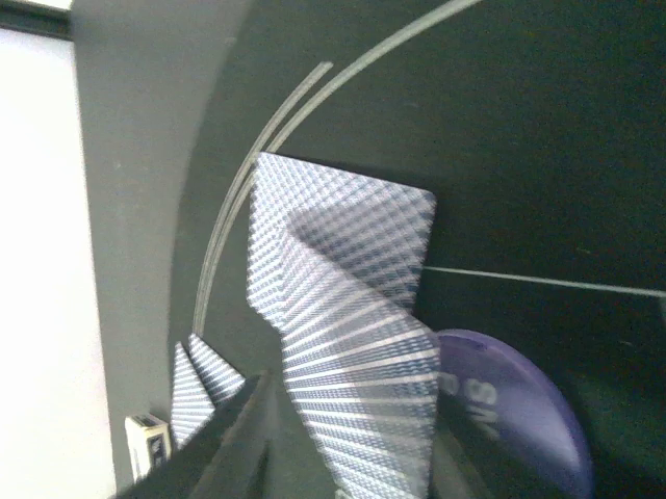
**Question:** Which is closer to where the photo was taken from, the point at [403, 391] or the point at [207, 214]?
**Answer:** the point at [403, 391]

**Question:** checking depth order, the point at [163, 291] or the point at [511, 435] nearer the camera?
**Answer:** the point at [511, 435]

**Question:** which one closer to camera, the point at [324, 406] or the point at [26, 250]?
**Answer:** the point at [324, 406]

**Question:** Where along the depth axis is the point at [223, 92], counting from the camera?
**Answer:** about 17.3 centimeters

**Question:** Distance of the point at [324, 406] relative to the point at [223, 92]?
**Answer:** about 13.4 centimeters

